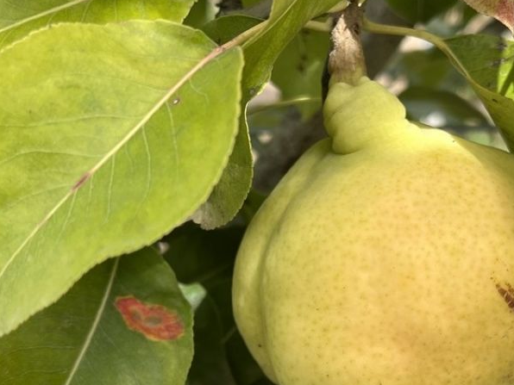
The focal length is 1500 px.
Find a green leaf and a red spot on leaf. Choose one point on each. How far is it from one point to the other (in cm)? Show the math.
Green leaf: at (69, 166), depth ≈ 28.1 cm
Red spot on leaf: at (150, 319), depth ≈ 34.4 cm
Gap across the image ≈ 3.0 cm
Depth gap = 34.4 − 28.1 = 6.3 cm
Distance = √(gap across the image² + depth gap²) = √(3.0² + 6.3²) = 7.0 cm
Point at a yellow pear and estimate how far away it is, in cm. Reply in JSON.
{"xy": [402, 279], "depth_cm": 30.1}
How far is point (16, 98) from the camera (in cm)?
28.1
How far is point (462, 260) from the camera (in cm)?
30.2
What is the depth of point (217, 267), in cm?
41.3
